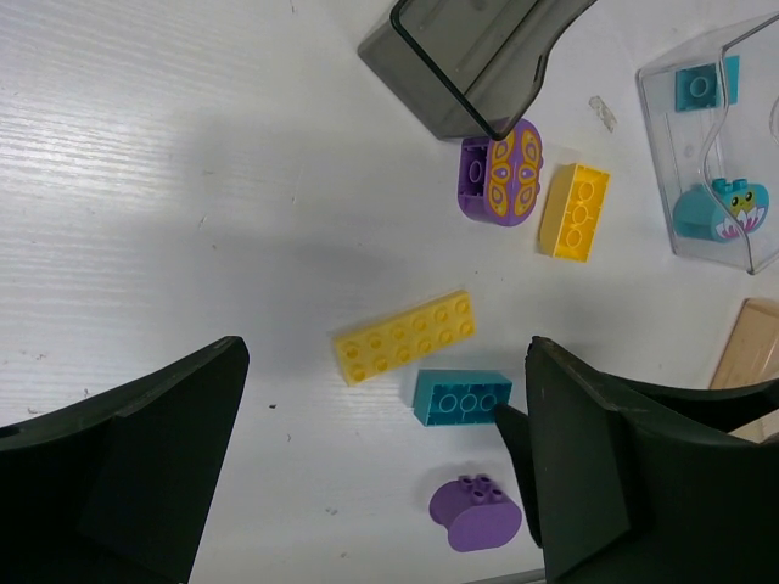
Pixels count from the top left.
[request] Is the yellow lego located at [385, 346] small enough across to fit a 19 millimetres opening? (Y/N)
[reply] N
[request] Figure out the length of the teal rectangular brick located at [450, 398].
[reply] about 68 millimetres
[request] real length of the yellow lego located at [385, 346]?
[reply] about 94 millimetres
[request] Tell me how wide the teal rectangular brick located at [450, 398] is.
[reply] about 35 millimetres
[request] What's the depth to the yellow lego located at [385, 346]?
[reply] about 302 millimetres
